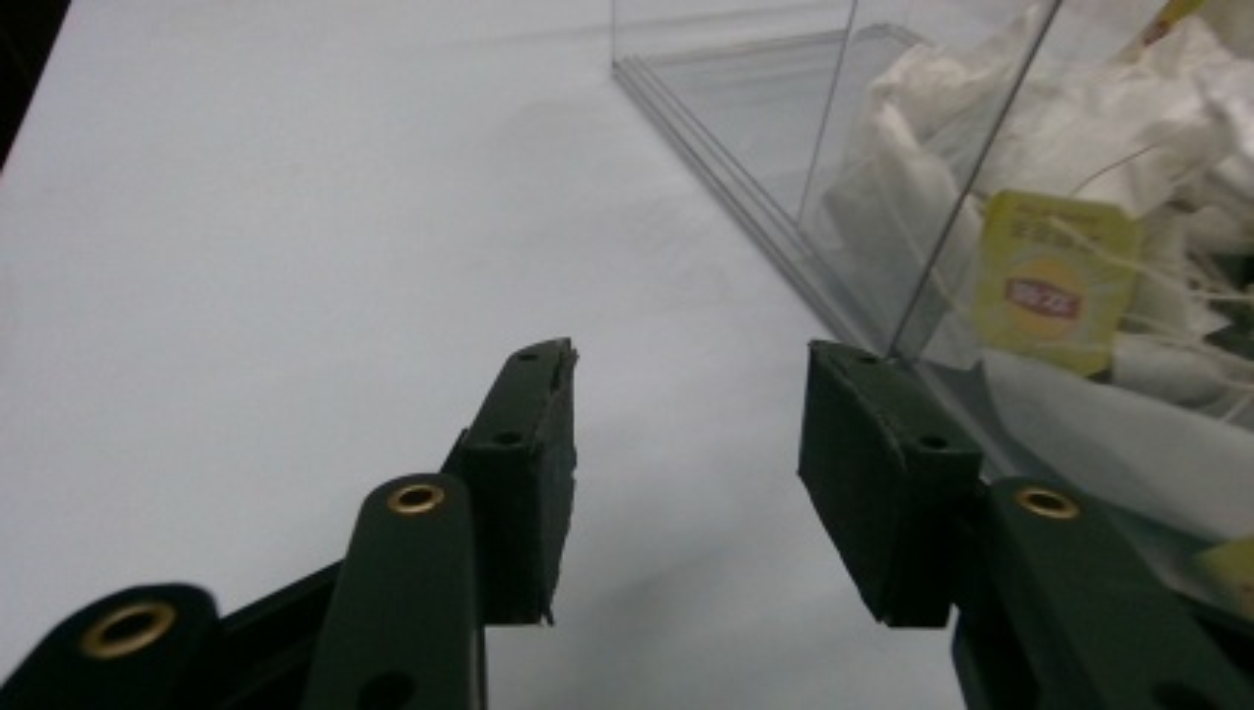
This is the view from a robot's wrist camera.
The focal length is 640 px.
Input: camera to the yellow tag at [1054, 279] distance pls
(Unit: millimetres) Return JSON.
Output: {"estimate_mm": 117}
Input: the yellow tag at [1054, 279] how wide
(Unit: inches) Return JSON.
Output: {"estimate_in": 1.1}
